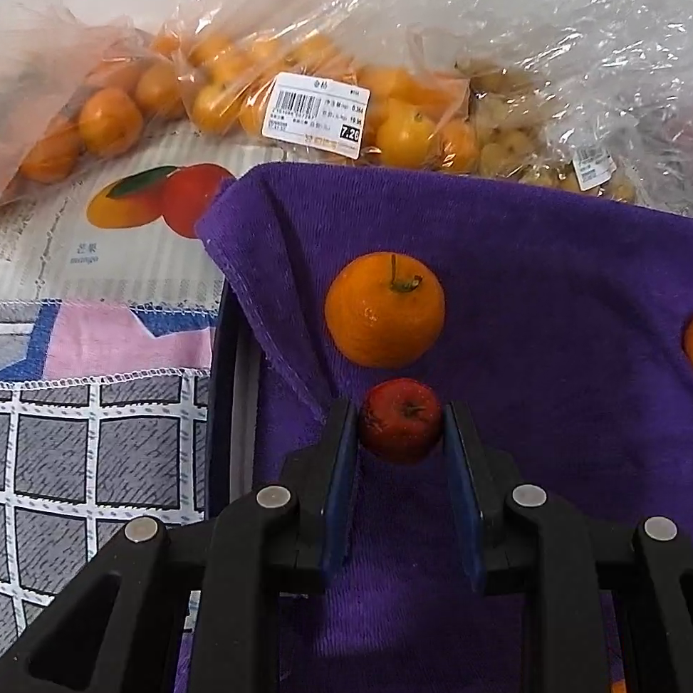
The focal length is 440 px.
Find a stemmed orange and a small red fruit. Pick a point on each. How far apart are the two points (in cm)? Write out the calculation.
Stemmed orange: pixel (385, 308), depth: about 14.4 cm
Small red fruit: pixel (401, 419), depth: about 10.6 cm
Difference in the image plane: about 2.8 cm
Depth difference = 14.4 - 10.6 = 3.8 cm
Straight-line distance = sqrt(difference in the image plane^2 + depth difference^2) = sqrt(2.8^2 + 3.8^2) = 4.7 cm
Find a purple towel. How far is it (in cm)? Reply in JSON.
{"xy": [548, 298], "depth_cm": 20.3}
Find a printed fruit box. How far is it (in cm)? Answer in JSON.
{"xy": [120, 214], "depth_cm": 18.4}
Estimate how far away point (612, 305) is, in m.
0.208
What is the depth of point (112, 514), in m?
0.117
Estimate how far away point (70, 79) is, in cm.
14.6
